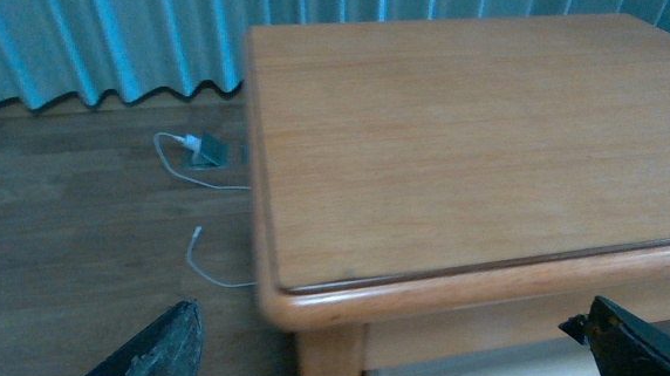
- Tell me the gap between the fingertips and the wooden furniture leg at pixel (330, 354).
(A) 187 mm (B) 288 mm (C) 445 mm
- (A)
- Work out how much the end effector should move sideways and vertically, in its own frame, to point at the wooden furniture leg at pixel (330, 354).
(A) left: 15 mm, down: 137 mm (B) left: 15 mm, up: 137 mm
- (A)
